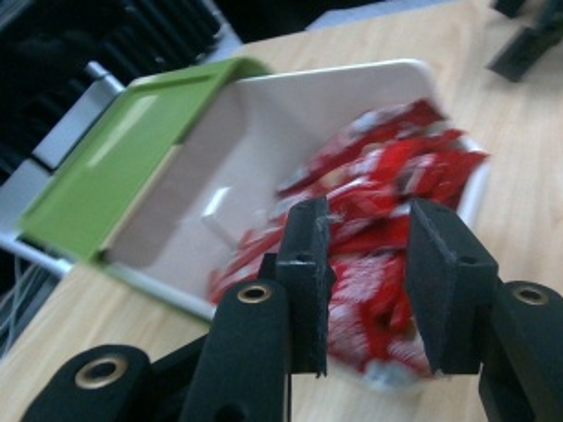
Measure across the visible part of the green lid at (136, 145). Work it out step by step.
Real size: about 14.5 cm
Edge pixels: (46, 243), (213, 62)
Size in the image = sqrt((213 - 46)^2 + (243 - 62)^2) = 246 px
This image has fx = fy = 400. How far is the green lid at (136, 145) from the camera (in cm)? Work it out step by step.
Depth = focal length * real size / size in the image = 400 * 14.5 / 246 = 23.6 cm
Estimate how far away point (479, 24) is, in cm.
35.2
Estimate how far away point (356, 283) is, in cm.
16.7
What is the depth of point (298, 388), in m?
0.242
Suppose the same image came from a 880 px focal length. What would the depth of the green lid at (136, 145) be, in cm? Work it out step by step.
Depth = focal length * real size / size in the image = 880 * 14.5 / 246 = 51.9 cm
